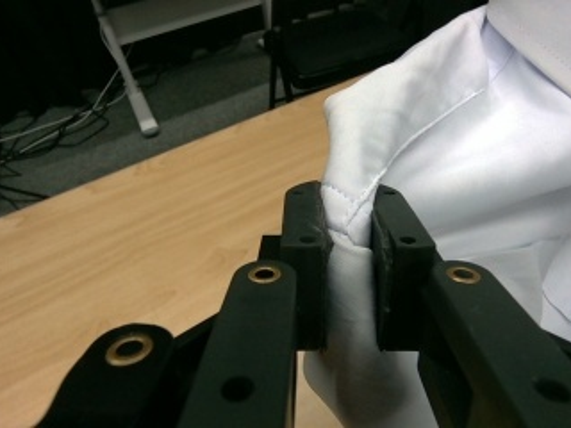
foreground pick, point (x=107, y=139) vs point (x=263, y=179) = point (x=263, y=179)
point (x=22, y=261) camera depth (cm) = 35.5
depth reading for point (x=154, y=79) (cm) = 201.0
